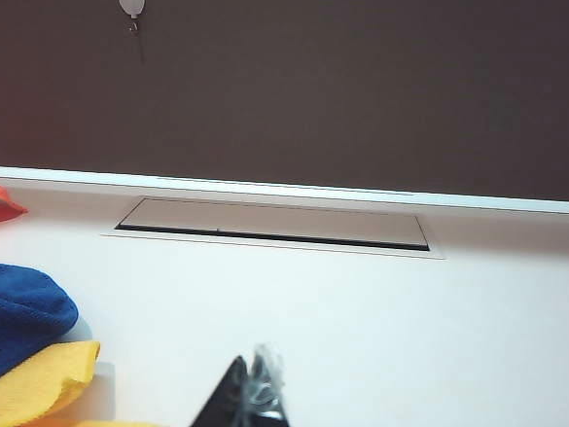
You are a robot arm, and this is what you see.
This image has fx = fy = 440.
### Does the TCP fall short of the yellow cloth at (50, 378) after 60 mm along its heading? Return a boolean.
True

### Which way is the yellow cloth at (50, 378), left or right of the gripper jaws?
Left

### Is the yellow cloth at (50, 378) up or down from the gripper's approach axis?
Down

